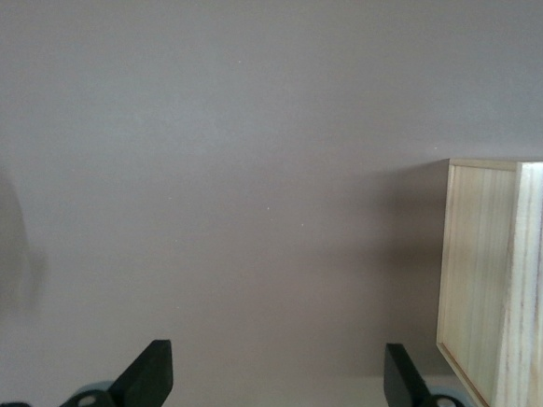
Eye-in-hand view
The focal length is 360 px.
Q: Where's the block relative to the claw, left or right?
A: Right
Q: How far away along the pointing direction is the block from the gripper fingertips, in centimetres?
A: About 27 cm
